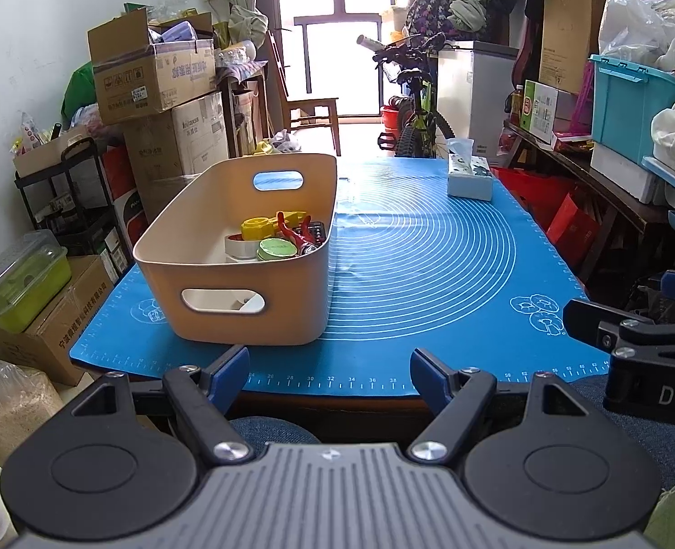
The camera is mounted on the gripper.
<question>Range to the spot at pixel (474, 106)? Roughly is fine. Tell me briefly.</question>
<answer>About 1414 mm.</answer>
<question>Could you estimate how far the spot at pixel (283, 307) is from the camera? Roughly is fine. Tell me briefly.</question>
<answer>Maybe 297 mm.</answer>
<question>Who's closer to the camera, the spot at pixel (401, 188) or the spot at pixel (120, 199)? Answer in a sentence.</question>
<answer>The spot at pixel (401, 188) is closer.</answer>
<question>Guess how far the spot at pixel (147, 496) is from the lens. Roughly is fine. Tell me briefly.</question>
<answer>Roughly 41 mm.</answer>
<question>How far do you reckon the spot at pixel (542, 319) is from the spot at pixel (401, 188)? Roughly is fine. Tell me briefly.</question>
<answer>Looks like 402 mm.</answer>
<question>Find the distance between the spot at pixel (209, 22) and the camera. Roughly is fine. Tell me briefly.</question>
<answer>Roughly 1042 mm from the viewpoint.</answer>
